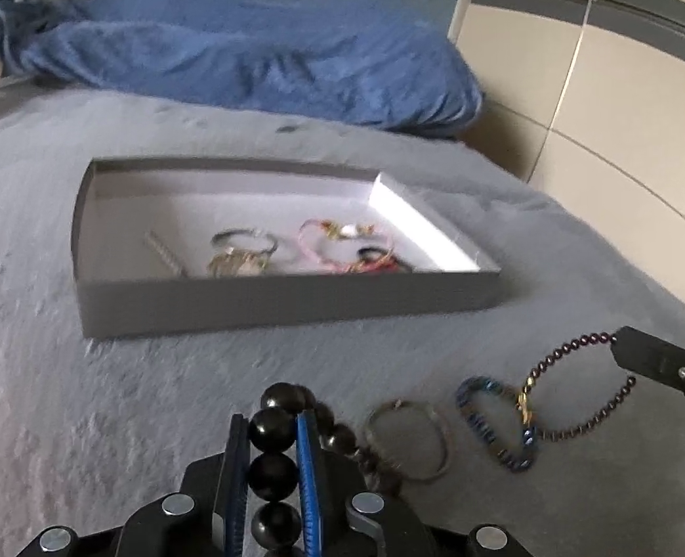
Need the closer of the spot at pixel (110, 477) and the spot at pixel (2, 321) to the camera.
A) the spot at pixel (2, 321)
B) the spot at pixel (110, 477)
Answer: B
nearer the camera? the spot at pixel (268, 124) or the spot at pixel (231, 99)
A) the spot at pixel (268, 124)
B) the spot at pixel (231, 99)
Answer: A
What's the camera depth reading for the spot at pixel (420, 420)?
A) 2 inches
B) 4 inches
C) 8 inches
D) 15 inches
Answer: C
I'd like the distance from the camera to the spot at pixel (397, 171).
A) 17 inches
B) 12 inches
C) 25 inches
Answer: C
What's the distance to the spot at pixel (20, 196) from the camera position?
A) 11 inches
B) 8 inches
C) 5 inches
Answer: A
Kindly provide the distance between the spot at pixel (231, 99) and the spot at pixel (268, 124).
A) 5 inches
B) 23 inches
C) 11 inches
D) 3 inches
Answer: C
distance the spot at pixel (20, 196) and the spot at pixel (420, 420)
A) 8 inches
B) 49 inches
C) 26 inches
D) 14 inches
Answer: D
